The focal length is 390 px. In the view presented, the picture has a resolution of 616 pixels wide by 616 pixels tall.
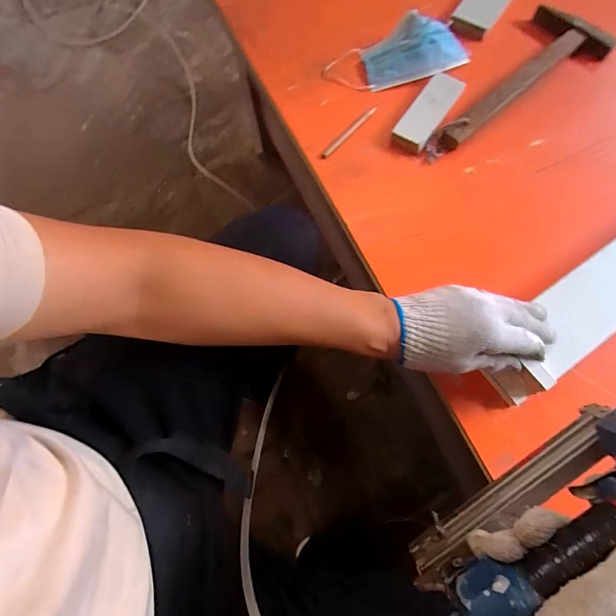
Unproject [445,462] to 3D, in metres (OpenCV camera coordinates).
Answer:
(0.288, 0.322, 0.822)

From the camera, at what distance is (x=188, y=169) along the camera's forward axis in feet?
3.88

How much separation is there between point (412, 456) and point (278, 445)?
0.963 ft

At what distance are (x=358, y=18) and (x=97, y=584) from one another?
1131 millimetres

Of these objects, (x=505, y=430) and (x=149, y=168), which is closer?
(x=505, y=430)

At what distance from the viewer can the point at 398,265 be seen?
513 millimetres

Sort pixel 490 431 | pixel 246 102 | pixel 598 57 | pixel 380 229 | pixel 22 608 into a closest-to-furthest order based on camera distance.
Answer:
pixel 22 608
pixel 490 431
pixel 380 229
pixel 598 57
pixel 246 102

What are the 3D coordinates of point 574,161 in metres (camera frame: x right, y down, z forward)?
(0.375, -0.206, 0.532)

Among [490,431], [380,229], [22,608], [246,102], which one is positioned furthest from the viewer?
[246,102]

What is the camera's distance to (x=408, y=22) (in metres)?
0.58

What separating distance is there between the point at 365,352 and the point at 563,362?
8.67 inches

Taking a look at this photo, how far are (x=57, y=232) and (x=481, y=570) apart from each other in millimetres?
357

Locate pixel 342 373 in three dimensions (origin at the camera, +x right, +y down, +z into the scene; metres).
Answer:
(0.083, 0.153, 0.922)

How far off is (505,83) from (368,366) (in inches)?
23.91

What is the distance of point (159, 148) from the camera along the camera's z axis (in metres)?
1.22

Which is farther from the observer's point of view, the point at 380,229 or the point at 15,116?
the point at 15,116

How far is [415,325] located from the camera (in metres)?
0.38

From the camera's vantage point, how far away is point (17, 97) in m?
1.28

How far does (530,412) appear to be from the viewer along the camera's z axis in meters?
0.44

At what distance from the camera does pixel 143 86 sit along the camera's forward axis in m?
1.35

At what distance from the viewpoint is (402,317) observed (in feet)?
1.26

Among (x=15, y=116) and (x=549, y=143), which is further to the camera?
(x=15, y=116)

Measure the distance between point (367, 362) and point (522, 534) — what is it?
67.1 centimetres
